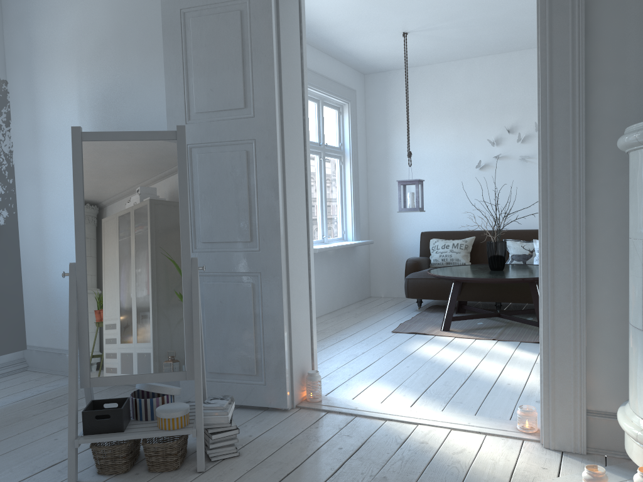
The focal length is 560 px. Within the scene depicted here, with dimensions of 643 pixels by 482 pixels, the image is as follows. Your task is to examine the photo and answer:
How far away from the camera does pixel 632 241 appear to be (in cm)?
201

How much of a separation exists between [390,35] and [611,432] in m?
4.28

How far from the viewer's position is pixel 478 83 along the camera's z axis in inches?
251

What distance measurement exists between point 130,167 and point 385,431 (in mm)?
1726

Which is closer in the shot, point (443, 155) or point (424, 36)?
point (424, 36)

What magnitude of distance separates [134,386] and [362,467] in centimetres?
187

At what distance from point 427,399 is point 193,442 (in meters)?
1.32

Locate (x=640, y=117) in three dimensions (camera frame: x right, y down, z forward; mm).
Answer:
(1298, -543, 2264)

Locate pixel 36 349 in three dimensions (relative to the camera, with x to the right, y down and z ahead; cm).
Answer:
(-208, 72, 406)

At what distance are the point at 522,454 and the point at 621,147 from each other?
4.39 ft

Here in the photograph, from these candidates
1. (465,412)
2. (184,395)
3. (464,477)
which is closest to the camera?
(464,477)

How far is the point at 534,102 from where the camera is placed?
612cm

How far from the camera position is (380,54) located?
6119 mm

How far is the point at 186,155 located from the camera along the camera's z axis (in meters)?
2.50

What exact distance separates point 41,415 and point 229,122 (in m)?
1.95

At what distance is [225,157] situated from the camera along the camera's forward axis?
3039 mm

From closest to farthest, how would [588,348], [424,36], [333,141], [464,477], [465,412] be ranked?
[464,477] < [588,348] < [465,412] < [424,36] < [333,141]

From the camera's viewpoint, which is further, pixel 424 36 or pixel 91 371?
pixel 424 36

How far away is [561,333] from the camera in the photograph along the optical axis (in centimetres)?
241

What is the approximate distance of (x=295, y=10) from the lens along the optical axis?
10.2ft

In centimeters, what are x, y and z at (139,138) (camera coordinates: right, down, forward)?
(-81, -50, 248)

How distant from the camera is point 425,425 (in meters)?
2.78
